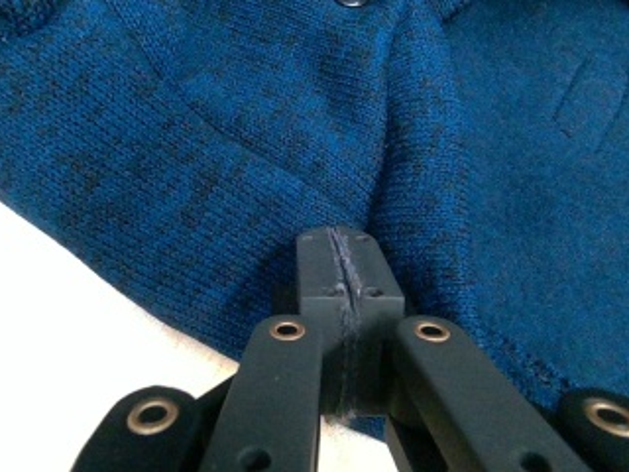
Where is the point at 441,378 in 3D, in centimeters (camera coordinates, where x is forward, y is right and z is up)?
(6.1, 1.8, -2.0)

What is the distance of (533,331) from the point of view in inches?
4.81

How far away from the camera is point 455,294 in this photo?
0.09 meters

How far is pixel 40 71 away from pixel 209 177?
45mm

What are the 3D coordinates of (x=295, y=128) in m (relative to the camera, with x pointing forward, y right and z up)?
(0.109, -0.005, 0.027)

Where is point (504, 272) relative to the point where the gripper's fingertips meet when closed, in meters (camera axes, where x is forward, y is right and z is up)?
(0.010, 0.050, -0.003)

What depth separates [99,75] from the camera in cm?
9.7

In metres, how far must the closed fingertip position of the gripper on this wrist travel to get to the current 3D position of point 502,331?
0.05

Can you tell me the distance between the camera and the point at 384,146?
114 millimetres

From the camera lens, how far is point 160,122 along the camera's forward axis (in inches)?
3.94

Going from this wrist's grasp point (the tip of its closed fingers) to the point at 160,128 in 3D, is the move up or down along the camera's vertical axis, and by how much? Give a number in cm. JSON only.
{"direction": "up", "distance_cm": 3.3}

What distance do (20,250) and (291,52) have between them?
8.7 centimetres

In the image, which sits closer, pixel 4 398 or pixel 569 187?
pixel 4 398

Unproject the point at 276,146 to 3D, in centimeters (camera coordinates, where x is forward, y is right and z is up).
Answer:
(10.7, -1.0, 2.2)

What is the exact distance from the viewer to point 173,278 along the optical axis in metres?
0.10

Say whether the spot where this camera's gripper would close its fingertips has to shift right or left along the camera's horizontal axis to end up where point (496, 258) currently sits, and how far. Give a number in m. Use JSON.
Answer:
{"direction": "right", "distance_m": 0.048}

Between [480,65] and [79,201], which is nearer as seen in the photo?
[79,201]

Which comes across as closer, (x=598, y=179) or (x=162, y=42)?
(x=162, y=42)

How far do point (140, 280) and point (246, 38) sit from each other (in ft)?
0.23

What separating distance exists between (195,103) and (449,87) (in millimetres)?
68

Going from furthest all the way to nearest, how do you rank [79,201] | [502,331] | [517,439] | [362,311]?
1. [502,331]
2. [79,201]
3. [362,311]
4. [517,439]

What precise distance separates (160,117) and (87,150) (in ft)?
0.06

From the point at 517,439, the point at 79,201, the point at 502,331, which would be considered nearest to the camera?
the point at 517,439

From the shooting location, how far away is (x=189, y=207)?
3.91 inches

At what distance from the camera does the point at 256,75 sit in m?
0.11

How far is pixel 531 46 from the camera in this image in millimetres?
145
